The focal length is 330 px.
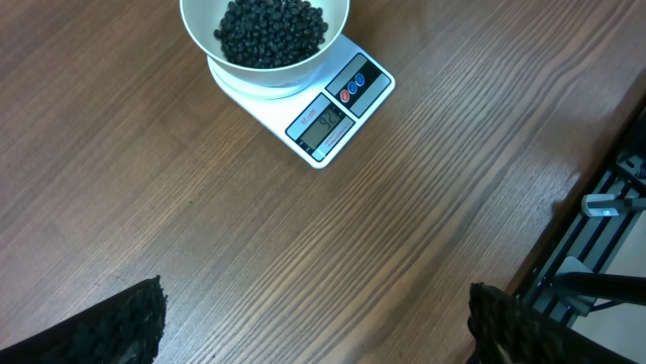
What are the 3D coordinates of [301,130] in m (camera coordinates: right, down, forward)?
(-0.026, -0.060, 0.378)

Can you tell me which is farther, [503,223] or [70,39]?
[70,39]

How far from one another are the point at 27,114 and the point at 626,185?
72.9cm

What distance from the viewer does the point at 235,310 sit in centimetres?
35.6

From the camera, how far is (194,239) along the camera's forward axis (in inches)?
14.55

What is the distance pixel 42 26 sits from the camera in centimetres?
41.7

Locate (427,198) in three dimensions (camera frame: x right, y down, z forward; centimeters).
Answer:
(12.3, 1.8, 39.0)

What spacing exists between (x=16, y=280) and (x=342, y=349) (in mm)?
362

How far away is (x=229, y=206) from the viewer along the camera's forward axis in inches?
14.91

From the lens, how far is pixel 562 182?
0.40 meters

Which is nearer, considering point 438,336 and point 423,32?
point 438,336

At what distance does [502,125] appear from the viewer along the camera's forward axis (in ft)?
1.35

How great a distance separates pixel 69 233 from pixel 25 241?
0.153ft

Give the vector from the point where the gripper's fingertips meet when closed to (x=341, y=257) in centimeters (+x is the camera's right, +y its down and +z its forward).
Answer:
(2.1, 5.0, 27.7)

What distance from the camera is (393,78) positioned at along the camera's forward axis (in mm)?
402

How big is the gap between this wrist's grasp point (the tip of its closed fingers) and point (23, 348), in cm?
6.5

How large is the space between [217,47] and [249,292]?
0.28m

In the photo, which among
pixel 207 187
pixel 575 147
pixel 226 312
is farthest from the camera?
pixel 575 147

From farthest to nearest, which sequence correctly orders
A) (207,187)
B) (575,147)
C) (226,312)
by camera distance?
(575,147) → (207,187) → (226,312)

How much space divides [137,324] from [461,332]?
0.37m

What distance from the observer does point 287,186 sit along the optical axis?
38.6cm

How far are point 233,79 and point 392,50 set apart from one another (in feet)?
0.69

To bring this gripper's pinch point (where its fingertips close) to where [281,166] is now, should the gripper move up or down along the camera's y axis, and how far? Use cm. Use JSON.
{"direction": "up", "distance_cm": 5.4}

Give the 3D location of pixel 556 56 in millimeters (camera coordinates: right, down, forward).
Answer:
(313, -171, 436)

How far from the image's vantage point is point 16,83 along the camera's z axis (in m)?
0.40

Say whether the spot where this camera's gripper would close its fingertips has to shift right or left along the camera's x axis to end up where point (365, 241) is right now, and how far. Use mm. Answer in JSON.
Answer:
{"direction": "right", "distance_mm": 49}
